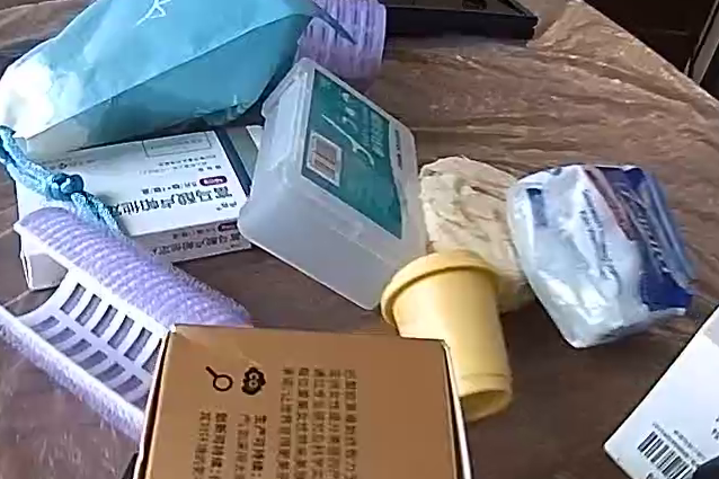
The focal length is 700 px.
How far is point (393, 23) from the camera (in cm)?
34.9
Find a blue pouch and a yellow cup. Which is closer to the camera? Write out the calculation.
Blue pouch: pixel (188, 46), depth ~ 21.6 cm
Yellow cup: pixel (445, 295), depth ~ 18.6 cm
Compare the depths: 18.6 < 21.6
Closer to the camera: yellow cup
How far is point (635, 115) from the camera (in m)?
0.325
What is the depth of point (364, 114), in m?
0.230
